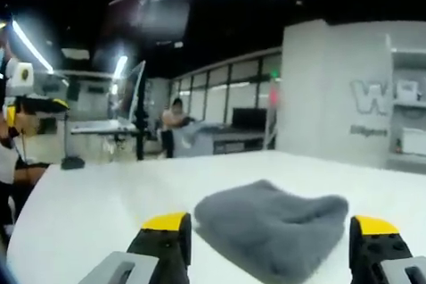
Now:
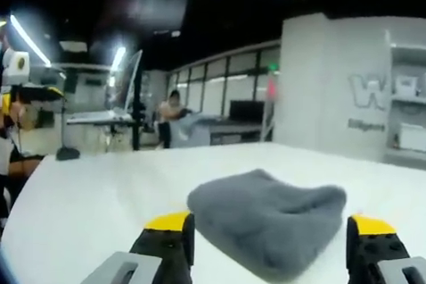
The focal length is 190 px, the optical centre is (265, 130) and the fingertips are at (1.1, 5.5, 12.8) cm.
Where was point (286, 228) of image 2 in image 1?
[290, 238]
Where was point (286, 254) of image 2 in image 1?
[290, 263]
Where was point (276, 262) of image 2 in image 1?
[281, 270]
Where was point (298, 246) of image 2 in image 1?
[302, 254]
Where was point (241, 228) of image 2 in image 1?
[247, 238]
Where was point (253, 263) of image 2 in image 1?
[259, 271]
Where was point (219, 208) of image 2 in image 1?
[225, 219]
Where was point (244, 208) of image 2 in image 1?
[249, 219]
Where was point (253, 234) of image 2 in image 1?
[259, 244]
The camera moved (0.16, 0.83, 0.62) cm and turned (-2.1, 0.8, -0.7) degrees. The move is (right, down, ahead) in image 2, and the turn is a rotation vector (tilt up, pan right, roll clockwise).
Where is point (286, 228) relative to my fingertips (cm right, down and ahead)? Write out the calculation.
In image 1: (290, 238)
Lens distortion: too large to triangulate
Depth: about 19.1 cm
Right of the camera: about 2.4 cm
Down from the camera: about 10.9 cm
Offset = (right, down, depth) - fingertips = (2.4, 10.9, 19.1) - (1.1, 5.5, 12.8) = (1.3, 5.4, 6.3) cm
Between the fingers? no
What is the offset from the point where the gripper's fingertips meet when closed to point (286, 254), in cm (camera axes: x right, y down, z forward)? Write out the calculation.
In image 1: (290, 263)
Lens distortion: too large to triangulate
Depth: about 15.8 cm
Right of the camera: about 2.1 cm
Down from the camera: about 12.3 cm
Offset = (right, down, depth) - fingertips = (2.1, 12.3, 15.8) - (1.1, 5.5, 12.8) = (1.0, 6.8, 3.0) cm
Between the fingers? no
